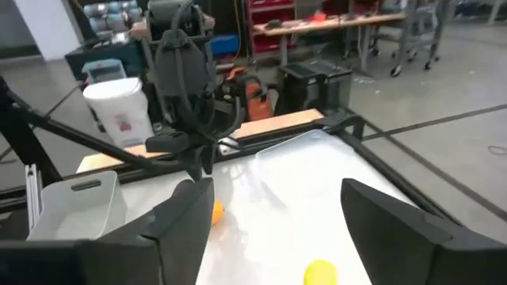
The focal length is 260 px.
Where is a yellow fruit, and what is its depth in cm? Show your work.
Position in the image: (321, 273)
Endpoints: (305, 272), (337, 272)
Apparent size = 337 − 305 = 32 px
Real size ≈ 4.3 cm
Depth = focal length × real size ÷ apparent size = 260 × 4.3 ÷ 32 = 34.9 cm
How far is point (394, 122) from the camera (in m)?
2.48
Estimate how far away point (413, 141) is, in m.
2.18
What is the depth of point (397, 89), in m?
3.16
